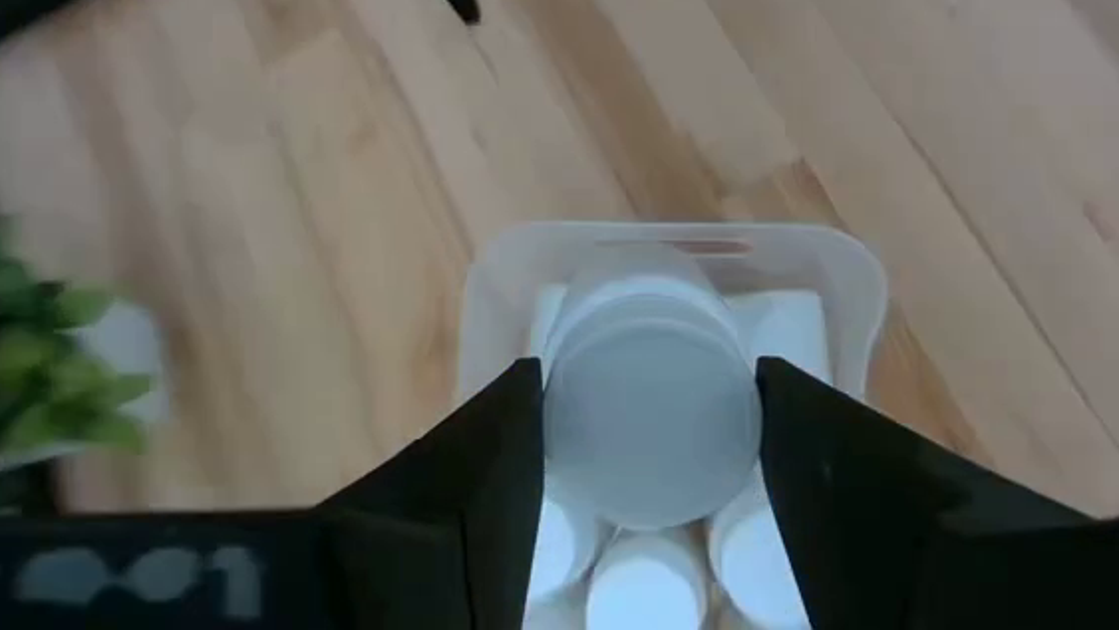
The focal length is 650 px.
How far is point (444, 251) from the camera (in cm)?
31.2
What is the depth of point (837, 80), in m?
0.297
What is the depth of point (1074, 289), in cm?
26.4
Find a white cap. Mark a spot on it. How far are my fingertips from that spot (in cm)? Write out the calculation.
Where the fingertips would meet: pixel (658, 391), depth ≈ 11.0 cm
White cap: pixel (648, 583), depth ≈ 20.0 cm
Ahead = object depth - fingertip depth = 20.0 - 11.0 = 9.0 cm
Right of the fingertips ≈ 0.5 cm
Down from the fingertips ≈ 7.6 cm
Total distance = √(ahead² + right² + down²) = √(9.0² + 0.5² + 7.6²) = 11.8 cm
